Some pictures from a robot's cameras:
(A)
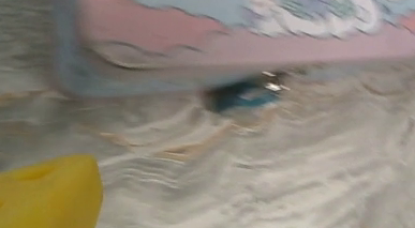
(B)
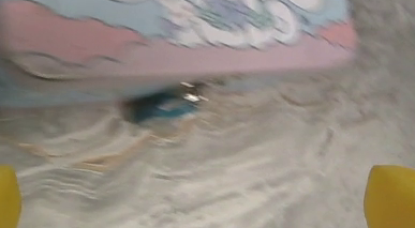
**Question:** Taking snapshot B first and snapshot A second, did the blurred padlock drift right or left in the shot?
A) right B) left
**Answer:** A) right

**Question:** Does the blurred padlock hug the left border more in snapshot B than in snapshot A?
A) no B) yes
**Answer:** B) yes

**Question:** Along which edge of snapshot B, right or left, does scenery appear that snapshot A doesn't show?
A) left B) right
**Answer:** B) right

